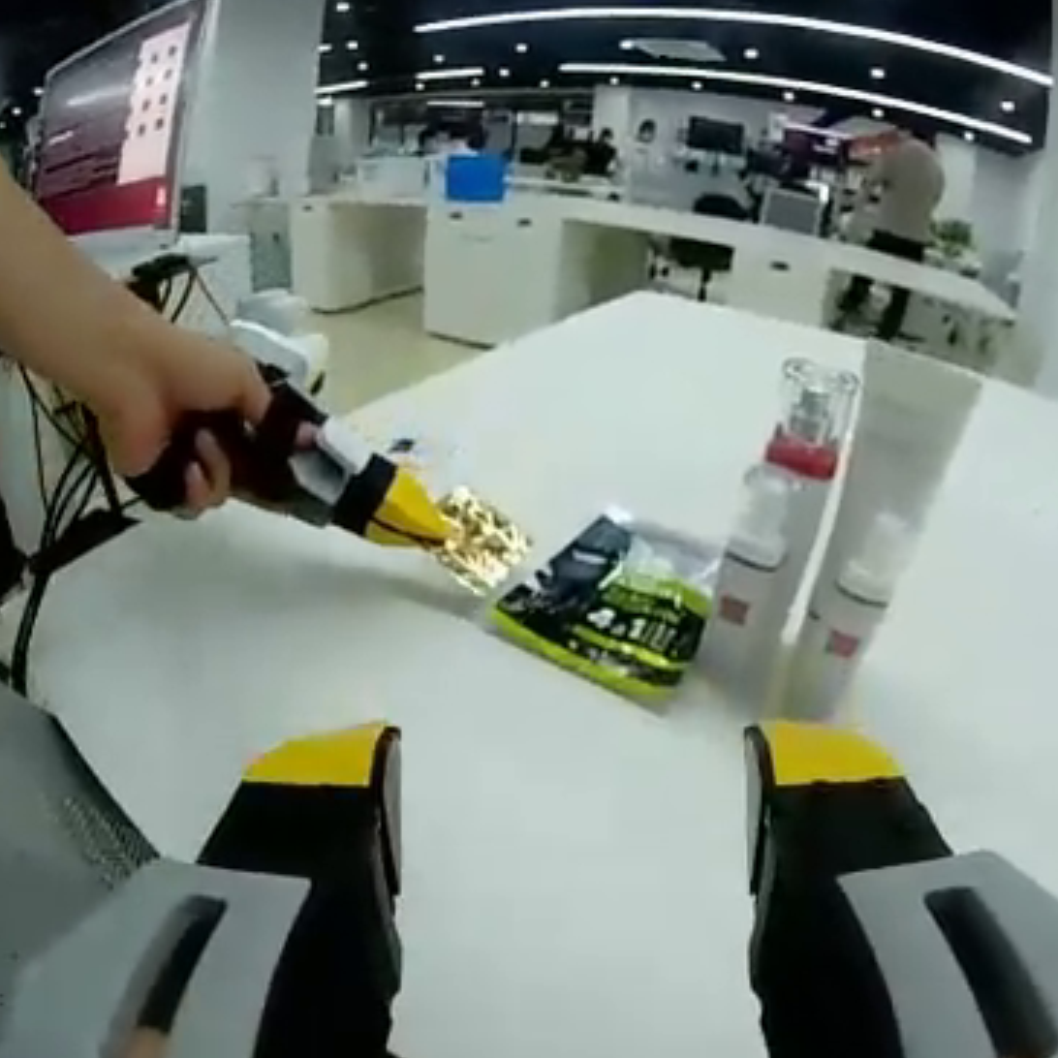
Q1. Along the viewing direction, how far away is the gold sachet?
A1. 0.363m

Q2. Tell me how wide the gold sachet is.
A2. 0.060m

